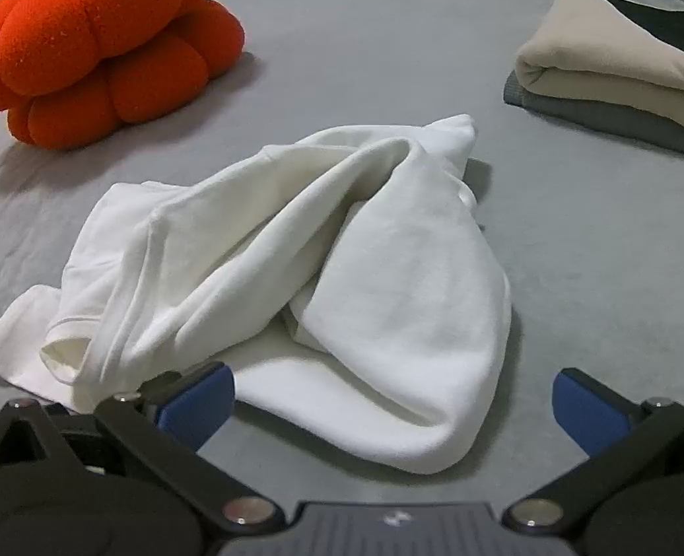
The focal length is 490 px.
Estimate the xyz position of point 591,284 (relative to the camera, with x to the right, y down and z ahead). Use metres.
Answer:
(0.139, 0.005, 0.252)

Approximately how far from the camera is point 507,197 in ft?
1.050

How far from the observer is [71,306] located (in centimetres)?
25.5

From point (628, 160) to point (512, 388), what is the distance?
0.763 feet

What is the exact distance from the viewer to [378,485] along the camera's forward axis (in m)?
0.197

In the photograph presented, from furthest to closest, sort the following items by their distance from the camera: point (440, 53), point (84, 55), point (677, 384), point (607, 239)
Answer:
1. point (440, 53)
2. point (84, 55)
3. point (607, 239)
4. point (677, 384)

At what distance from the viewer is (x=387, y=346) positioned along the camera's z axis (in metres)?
0.207

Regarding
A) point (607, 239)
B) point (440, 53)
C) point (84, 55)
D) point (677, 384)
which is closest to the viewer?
point (677, 384)

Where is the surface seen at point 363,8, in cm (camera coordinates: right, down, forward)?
(2.7, -45.8, 75.3)

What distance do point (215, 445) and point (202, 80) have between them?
1.533 ft

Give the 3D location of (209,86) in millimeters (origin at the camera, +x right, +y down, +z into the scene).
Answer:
(-172, -238, 577)

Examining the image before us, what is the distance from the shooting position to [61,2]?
0.376 meters

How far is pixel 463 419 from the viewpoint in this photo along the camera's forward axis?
19.2cm

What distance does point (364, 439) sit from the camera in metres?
0.199

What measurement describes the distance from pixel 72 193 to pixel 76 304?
24.5 cm

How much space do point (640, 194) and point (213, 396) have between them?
31.5 centimetres

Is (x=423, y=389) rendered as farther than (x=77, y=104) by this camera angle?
No

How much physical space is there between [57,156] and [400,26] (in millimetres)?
500

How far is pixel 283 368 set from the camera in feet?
0.741

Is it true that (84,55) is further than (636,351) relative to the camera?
Yes

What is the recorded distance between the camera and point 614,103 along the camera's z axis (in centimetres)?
34.4

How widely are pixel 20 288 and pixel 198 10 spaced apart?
0.414m
